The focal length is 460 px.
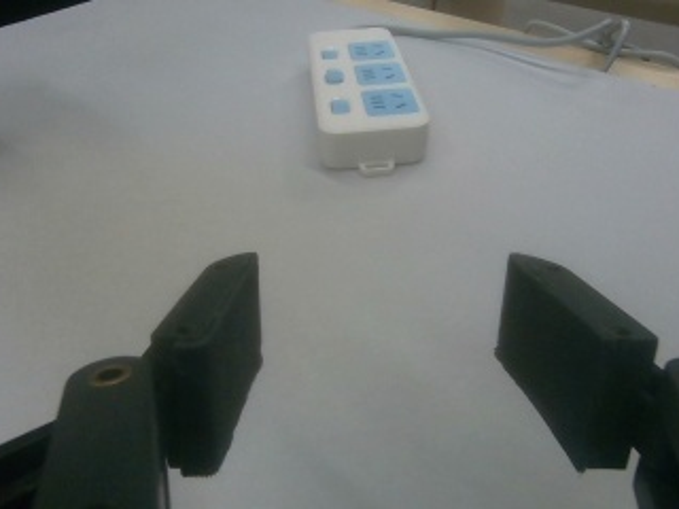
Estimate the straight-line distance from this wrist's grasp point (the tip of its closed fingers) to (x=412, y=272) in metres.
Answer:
0.131

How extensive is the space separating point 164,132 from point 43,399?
21.3 centimetres

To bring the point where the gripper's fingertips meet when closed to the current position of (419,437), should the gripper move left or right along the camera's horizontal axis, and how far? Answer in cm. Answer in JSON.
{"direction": "right", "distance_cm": 2.2}

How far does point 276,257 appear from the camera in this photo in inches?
9.88

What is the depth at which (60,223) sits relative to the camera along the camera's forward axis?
27.6 centimetres

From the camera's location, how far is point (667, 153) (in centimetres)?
30.6

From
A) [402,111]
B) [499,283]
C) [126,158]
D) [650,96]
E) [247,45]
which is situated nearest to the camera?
[499,283]

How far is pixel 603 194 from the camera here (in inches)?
11.00

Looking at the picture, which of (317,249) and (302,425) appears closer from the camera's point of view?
(302,425)

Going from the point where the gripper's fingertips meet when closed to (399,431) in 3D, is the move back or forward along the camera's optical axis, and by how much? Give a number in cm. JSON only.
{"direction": "forward", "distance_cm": 7.0}

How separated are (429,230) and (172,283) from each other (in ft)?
0.467

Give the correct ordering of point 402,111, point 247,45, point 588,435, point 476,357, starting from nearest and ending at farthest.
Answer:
point 588,435
point 476,357
point 402,111
point 247,45

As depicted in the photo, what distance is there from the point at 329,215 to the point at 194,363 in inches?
8.31

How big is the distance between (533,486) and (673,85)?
0.407 meters

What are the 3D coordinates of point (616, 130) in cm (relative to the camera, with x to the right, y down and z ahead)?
(19.9, -8.9, 32.8)

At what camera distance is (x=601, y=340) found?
2.68 inches

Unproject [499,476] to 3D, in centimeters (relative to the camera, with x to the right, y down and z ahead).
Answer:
(5.9, 8.2, 17.0)

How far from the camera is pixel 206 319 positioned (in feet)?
0.240

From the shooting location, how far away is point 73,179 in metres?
0.308

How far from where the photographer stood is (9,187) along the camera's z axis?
11.96 inches

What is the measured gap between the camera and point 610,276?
23.4cm

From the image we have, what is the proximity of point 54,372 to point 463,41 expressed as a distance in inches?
16.94

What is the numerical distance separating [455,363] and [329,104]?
189 millimetres

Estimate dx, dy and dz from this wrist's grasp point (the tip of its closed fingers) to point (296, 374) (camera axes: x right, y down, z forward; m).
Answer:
(-0.028, 0.046, 0.089)

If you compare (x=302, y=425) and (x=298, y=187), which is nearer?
(x=302, y=425)

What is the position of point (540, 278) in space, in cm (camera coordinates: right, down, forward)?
(3.7, 0.5, 8.6)

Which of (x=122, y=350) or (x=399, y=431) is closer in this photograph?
(x=399, y=431)
